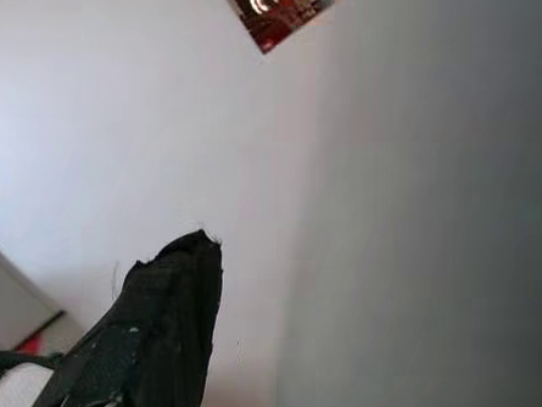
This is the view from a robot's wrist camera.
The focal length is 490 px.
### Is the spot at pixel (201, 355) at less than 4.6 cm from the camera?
No

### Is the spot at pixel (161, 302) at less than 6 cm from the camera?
No

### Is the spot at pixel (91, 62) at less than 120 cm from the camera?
Yes

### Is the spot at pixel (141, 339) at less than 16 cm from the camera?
Yes

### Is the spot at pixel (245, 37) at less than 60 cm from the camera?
No

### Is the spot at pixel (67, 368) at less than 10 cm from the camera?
Yes

